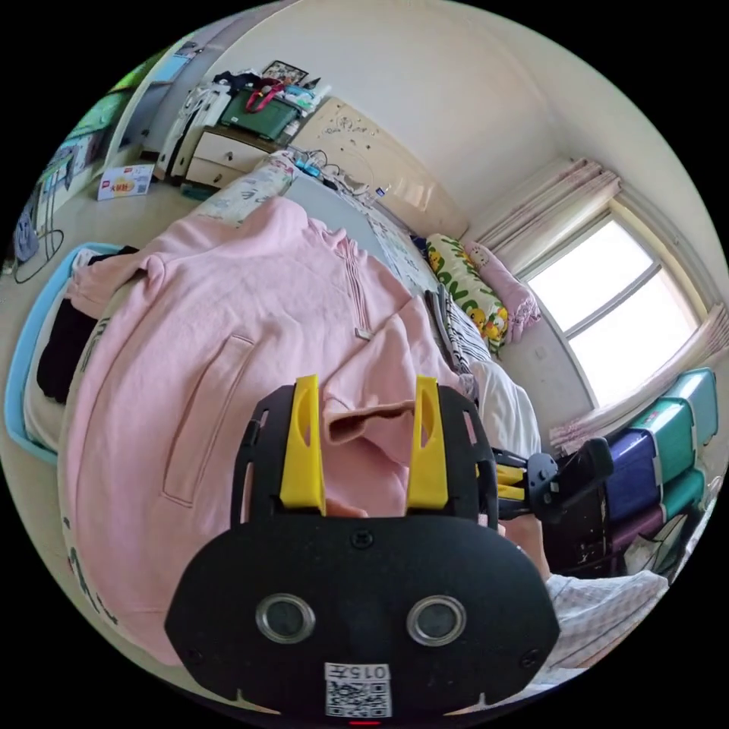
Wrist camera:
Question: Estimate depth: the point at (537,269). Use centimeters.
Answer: Approximately 166.0 centimeters.

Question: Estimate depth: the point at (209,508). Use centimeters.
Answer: Approximately 10.5 centimeters.

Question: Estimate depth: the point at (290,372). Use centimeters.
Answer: Approximately 21.2 centimeters.

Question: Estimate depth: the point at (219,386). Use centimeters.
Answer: Approximately 15.7 centimeters.

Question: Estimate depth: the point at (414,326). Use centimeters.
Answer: Approximately 52.7 centimeters.

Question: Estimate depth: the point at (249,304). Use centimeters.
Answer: Approximately 24.0 centimeters.

